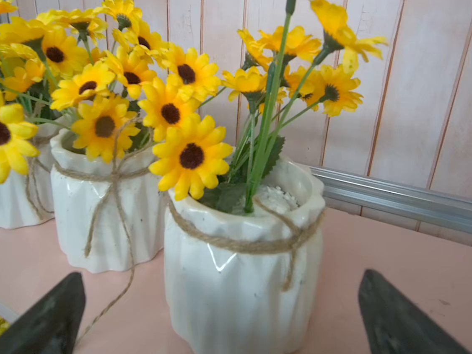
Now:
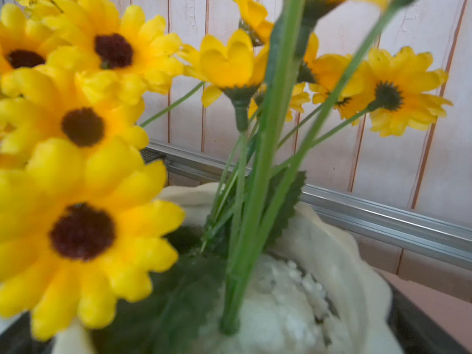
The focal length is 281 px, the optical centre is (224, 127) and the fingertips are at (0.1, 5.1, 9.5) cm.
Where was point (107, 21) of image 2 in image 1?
[180, 57]
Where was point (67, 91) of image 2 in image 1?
[163, 95]
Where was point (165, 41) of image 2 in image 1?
[209, 67]
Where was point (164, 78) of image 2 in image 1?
[214, 88]
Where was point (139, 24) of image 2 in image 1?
[195, 58]
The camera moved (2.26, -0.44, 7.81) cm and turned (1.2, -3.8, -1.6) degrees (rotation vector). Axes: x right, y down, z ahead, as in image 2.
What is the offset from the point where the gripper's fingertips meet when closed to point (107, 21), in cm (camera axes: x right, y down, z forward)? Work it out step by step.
In image 1: (180, 57)
Lens distortion: small
Corrected for the turn = (180, 57) rotated by (-1.2, 3.8, 1.6) degrees = (201, 63)
Parallax in x = 201 − 107 = 94 px
Pixels from centre = 201 − 224 = -23 px
Depth = (focal length × move right − pixels from centre × move ahead) / parallax = (281 × 2.26 − (-23) × 7.81) / 94 = (635.06 − (-179.63)) / 94 = 814.69 / 94 = 8.7 cm
Right of the camera ≈ -3.6 cm
Down from the camera ≈ -3.0 cm
From the fingertips = (right, down, depth) − fingertips = (-3.6, -3.0, 8.7) − (0.1, 5.1, 9.5) = (-3.7, -8.1, -0.8) cm
Between the fingers? no
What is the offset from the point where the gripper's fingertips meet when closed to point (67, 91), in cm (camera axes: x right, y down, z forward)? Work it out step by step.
In image 1: (163, 95)
Lens distortion: small
Corrected for the turn = (163, 95) rotated by (-1.2, 3.8, 1.6) degrees = (183, 100)
Parallax in x = 183 − 67 = 116 px
Pixels from centre = 183 − 224 = -41 px
Depth = (focal length × move right − pixels from centre × move ahead) / parallax = (281 × 2.26 − (-41) × 7.81) / 116 = (635.06 − (-320.21)) / 116 = 955.27 / 116 = 8.2 cm
Right of the camera = (x − centre x) × depth / focal length = (67 − 224) × 8.2 / 281 = -4.6 cm
Down from the camera = (y − centre y) × depth / focal length = (91 − 127) × 8.2 / 281 = -1.1 cm
From the fingertips = (right, down, depth) − fingertips = (-4.6, -1.1, 8.2) − (0.1, 5.1, 9.5) = (-4.7, -6.2, -1.3) cm
Between the fingers? no
